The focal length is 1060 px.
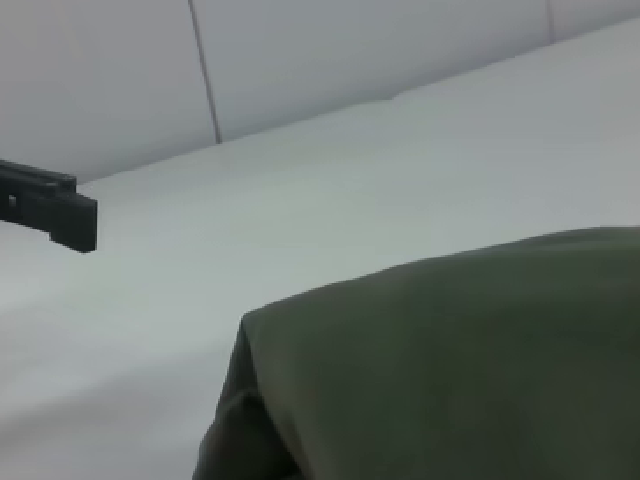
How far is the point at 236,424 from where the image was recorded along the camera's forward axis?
1.153 feet

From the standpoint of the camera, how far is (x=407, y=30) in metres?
1.031

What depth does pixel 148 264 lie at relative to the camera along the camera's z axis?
63.8 cm

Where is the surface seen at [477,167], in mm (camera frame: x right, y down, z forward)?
(104, -48, 710)

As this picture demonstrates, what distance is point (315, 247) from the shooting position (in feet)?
2.002

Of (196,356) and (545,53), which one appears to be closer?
(196,356)

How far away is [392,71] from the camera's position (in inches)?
40.58

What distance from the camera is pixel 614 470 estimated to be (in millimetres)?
281

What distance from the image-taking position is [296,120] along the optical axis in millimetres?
999

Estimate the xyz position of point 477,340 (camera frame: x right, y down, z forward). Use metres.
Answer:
(0.048, 0.031, 0.330)

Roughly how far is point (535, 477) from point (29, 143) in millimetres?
674

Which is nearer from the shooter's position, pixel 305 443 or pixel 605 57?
pixel 305 443

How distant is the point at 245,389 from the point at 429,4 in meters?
0.747

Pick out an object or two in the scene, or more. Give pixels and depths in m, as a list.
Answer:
- shirt (544, 415): 0.301 m

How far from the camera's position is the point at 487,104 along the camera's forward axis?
0.886 meters

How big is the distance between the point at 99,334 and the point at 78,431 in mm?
107

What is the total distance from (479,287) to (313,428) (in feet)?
0.288

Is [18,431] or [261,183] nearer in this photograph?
[18,431]
